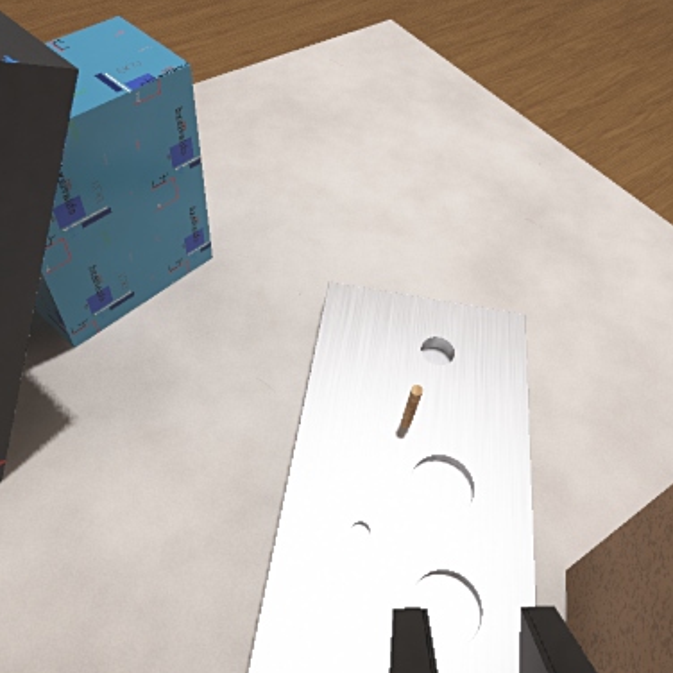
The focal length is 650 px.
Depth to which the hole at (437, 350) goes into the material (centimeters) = 0.8 cm
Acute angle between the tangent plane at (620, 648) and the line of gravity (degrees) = 0°
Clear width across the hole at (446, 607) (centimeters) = 2.6 cm
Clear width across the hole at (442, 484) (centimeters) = 2.6 cm
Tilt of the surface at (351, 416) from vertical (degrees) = 90°
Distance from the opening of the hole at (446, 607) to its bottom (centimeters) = 0.5 cm
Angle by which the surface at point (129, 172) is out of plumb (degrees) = 0°
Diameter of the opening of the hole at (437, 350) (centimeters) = 1.5 cm
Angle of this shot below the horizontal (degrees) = 54°
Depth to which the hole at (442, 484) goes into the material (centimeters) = 0.5 cm
